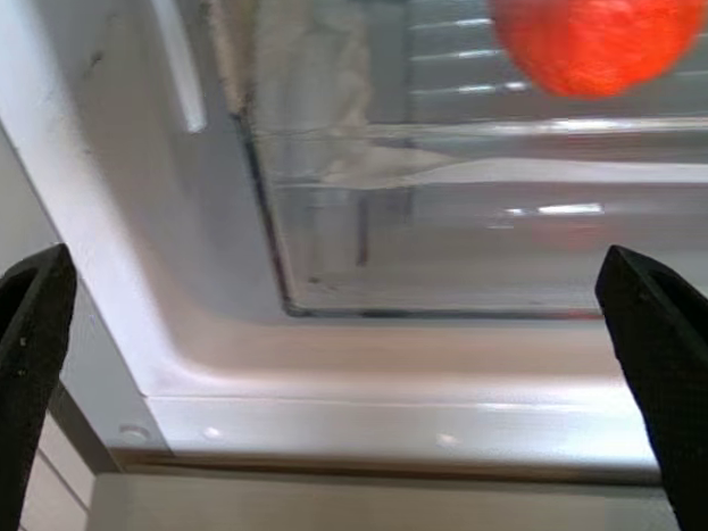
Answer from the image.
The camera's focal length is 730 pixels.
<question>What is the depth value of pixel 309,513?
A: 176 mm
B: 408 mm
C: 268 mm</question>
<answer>C: 268 mm</answer>
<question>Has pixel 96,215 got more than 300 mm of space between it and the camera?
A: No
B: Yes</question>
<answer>A: No</answer>
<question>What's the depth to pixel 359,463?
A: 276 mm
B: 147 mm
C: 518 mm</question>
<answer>A: 276 mm</answer>
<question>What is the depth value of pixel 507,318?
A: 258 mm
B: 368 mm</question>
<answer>A: 258 mm</answer>
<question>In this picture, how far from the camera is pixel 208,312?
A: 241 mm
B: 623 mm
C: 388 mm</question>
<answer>A: 241 mm</answer>
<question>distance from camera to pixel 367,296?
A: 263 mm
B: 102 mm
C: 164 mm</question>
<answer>A: 263 mm</answer>
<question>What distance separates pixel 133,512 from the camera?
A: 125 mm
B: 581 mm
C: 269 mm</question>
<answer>C: 269 mm</answer>
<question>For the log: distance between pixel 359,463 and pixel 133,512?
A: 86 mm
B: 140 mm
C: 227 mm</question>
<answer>A: 86 mm</answer>
